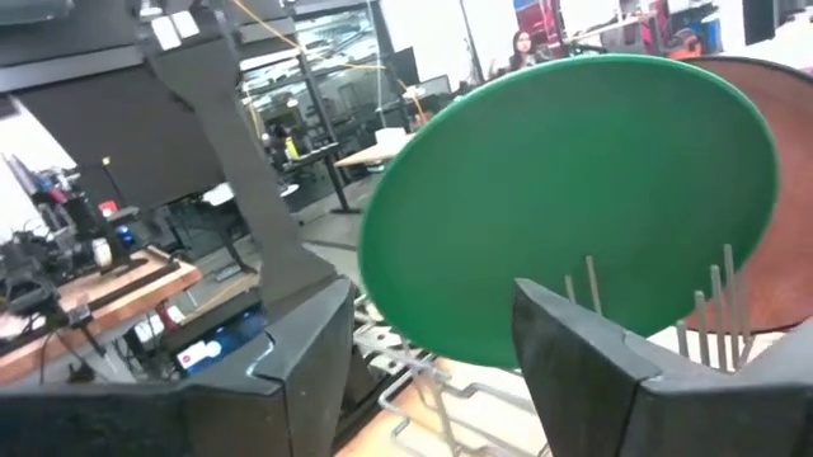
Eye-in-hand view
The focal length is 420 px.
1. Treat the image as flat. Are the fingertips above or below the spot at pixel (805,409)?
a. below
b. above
b
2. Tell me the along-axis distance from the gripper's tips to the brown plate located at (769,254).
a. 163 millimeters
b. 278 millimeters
a
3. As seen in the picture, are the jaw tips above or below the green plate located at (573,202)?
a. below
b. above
a
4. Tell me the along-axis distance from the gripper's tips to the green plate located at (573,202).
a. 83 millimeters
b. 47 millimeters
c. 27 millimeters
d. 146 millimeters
d
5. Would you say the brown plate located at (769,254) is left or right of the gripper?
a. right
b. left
a
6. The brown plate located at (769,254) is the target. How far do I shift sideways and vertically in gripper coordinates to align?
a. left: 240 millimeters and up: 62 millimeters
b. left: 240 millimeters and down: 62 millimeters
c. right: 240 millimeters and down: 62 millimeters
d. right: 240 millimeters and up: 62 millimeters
c
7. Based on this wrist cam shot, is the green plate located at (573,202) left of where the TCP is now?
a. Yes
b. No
b
